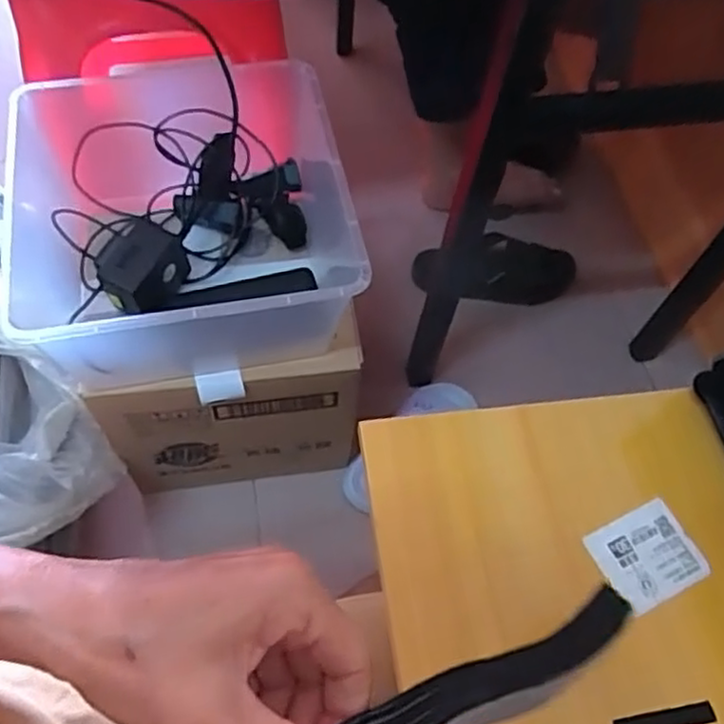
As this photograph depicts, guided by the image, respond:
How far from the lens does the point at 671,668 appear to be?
37.9 centimetres

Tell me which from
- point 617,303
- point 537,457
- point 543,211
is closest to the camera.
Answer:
point 537,457

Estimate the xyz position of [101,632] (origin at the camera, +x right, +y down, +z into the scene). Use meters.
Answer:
(-0.079, 0.082, 0.209)

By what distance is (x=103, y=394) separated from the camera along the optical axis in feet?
2.222

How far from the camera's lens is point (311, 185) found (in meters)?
0.770

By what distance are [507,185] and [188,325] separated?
0.722 metres

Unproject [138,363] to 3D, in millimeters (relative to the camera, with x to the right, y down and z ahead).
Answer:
(-206, 1, 630)

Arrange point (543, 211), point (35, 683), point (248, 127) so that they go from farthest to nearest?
point (543, 211)
point (248, 127)
point (35, 683)

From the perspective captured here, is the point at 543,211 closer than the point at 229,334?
No

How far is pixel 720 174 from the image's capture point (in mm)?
1041

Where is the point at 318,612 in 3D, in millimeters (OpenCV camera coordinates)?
(-15, 84, 233)

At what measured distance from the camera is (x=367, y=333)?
4.352 ft

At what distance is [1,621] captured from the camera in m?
0.216

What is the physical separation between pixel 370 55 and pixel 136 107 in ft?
2.828

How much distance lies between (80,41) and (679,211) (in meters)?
0.903

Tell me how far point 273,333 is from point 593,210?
0.757 m

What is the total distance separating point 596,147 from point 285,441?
26.92 inches

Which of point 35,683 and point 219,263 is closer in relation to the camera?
point 35,683

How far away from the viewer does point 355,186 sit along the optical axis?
1306mm

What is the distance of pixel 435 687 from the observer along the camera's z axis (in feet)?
0.856

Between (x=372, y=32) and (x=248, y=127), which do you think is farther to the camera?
(x=372, y=32)

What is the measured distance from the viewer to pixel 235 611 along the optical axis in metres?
0.220

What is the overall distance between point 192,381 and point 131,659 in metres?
0.488
